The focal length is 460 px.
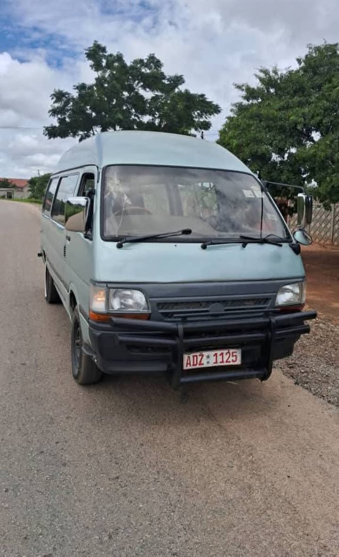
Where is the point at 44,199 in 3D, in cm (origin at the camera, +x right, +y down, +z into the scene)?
(-215, -136, 786)

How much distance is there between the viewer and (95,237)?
11.4 feet

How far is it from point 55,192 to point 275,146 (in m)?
5.35

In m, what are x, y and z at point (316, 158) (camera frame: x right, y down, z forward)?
(2.78, -2.26, 8.66)

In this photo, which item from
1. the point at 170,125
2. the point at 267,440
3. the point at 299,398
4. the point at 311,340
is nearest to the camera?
the point at 267,440

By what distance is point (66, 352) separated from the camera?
16.6 feet

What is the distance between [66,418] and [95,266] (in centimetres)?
125

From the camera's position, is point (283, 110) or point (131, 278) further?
point (283, 110)

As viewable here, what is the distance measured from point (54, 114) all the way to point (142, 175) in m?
25.6

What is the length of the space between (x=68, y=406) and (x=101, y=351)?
0.82 m

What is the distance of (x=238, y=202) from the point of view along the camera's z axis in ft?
13.4

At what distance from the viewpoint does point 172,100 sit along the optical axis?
25.9 metres

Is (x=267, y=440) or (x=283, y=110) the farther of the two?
(x=283, y=110)

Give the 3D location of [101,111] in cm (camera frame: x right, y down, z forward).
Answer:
(-397, -983, 2689)

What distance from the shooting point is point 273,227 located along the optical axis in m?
4.02

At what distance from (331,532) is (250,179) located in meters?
3.00

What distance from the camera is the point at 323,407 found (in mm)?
3871

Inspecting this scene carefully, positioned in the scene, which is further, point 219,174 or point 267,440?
point 219,174

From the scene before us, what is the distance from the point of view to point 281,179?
32.7 feet

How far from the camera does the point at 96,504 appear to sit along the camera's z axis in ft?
8.53

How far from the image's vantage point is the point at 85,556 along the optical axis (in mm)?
2229

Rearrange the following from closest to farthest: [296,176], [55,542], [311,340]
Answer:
[55,542] < [311,340] < [296,176]

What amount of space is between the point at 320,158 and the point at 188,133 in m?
16.6
